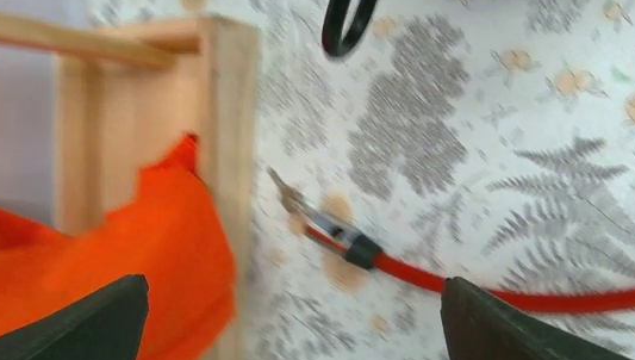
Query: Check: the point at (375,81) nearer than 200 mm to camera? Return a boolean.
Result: false
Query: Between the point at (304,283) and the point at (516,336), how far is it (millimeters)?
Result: Roughly 333 mm in a straight line.
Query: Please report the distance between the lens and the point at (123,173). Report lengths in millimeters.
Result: Close to 543 mm.
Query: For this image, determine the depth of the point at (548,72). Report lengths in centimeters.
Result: Its depth is about 31.8 cm.
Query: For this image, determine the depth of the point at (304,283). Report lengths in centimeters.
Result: Approximately 42.2 cm.
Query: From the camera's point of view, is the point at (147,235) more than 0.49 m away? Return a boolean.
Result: false
